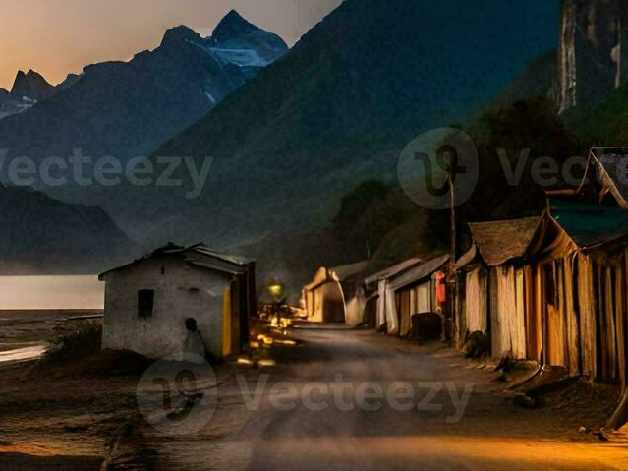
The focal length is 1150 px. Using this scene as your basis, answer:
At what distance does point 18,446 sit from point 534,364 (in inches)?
644

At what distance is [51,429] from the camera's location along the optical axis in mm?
28026

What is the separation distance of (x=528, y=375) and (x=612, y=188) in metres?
7.71

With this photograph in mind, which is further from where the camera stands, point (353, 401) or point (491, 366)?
point (491, 366)

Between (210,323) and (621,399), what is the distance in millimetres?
25135

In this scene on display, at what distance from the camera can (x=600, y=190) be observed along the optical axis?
29835 millimetres

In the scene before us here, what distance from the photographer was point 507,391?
30.3 metres

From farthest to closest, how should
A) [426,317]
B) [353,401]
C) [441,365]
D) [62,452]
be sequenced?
1. [426,317]
2. [441,365]
3. [353,401]
4. [62,452]

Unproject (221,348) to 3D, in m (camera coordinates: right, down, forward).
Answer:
(-3.69, 4.49, 45.68)

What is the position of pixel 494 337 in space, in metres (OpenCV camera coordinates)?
(6.57, 3.72, 42.55)

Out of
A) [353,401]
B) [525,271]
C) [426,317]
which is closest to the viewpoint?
[353,401]

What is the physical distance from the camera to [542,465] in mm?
17414

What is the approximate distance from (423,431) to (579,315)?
8.43 metres

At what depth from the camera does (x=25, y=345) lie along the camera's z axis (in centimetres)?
7487

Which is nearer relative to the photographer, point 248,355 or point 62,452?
point 62,452

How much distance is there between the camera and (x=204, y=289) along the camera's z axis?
45.3 meters

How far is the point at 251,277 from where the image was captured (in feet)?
217

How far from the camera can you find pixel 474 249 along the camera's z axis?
46385 millimetres

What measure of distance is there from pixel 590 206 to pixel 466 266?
782 inches

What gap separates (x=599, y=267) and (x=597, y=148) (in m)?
3.14

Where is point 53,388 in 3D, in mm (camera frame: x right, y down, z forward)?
(-8818, 5189, 38593)

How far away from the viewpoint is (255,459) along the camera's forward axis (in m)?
18.4

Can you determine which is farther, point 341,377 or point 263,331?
point 263,331
